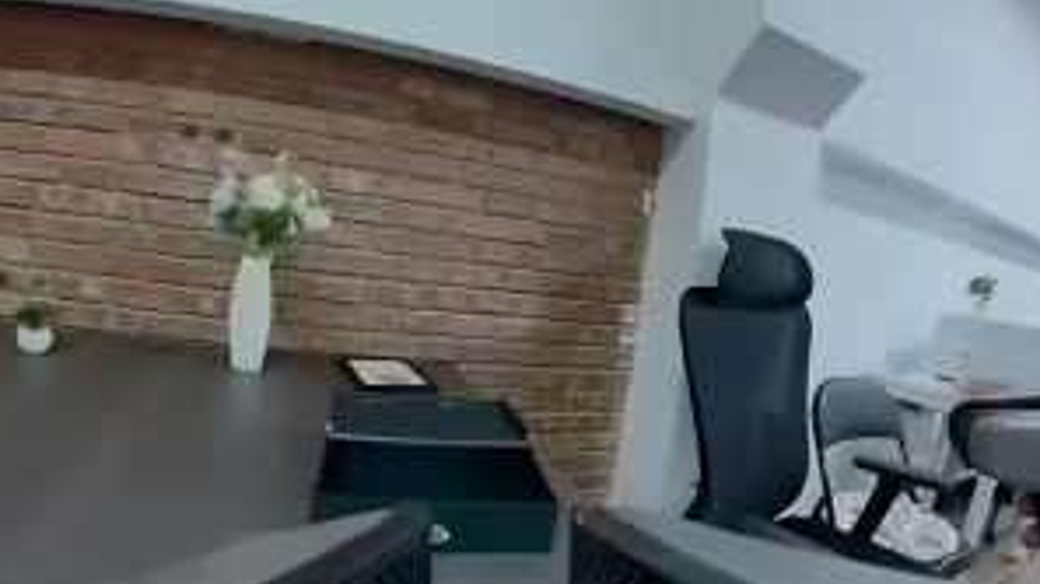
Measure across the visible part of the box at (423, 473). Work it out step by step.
Physical size ≈ 25.6 cm
Edges: (320, 473), (541, 473)
Size in the image = 541 - 320 = 221 px
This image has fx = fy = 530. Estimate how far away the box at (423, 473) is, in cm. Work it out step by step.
Depth = focal length · physical size / size in the image = 530 · 25.6 / 221 = 61.4 cm
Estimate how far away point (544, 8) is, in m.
1.084
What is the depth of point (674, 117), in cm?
123.0
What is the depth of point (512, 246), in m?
1.253
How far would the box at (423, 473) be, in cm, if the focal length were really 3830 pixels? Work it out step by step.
Depth = focal length · physical size / size in the image = 3830 · 25.6 / 221 = 443.7 cm
